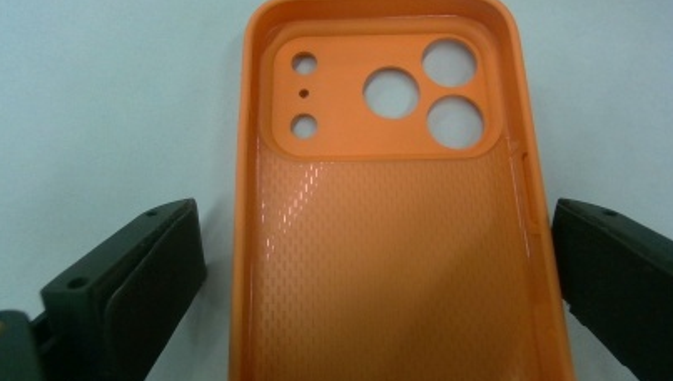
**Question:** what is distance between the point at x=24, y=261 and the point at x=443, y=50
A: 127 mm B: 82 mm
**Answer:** A

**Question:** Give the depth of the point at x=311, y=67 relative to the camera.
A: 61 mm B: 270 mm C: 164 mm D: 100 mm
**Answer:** D

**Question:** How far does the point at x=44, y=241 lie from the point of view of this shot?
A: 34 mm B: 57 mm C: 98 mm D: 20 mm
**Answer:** C

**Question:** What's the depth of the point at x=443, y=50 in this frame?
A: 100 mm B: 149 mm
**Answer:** A

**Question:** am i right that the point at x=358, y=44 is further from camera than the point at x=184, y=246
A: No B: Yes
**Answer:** B

